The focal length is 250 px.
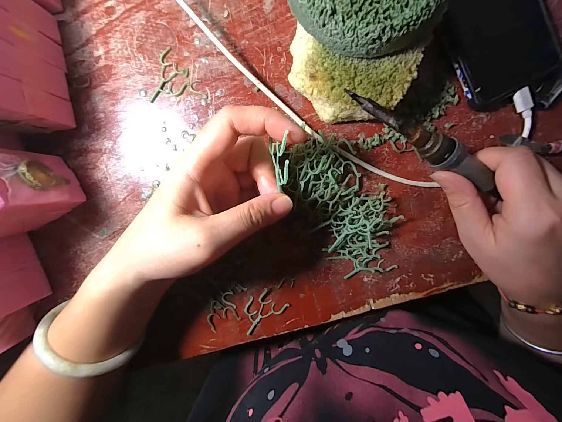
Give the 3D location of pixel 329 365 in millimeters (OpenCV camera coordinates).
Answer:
(42, 136, 218)

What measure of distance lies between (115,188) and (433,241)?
29.1 centimetres

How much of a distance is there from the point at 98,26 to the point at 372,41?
22.1cm

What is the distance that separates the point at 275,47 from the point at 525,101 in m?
0.21

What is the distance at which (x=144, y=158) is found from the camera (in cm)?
22.0

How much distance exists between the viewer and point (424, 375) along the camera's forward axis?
193 mm

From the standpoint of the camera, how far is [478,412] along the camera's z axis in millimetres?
172

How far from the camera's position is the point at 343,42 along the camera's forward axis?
0.16 metres

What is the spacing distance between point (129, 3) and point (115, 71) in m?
0.06

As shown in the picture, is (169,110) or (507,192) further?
(169,110)

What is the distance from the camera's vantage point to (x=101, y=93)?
0.21 meters

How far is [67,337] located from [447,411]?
0.877 ft

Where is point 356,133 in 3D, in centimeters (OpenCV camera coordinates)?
(6.5, -6.7, 21.5)

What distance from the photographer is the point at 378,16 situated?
0.14 meters

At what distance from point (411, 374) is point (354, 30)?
0.25m

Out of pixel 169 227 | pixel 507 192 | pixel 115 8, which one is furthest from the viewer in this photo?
pixel 115 8

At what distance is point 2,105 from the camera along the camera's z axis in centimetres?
15.6

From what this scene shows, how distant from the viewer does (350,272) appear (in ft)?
0.75

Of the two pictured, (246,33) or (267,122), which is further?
(246,33)

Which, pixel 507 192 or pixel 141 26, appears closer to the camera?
pixel 507 192

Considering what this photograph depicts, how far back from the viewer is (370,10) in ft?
0.47

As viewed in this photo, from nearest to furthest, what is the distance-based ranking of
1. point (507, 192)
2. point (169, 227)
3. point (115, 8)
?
point (169, 227) < point (507, 192) < point (115, 8)

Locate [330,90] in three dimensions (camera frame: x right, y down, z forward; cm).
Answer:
(3.6, -8.6, 17.7)
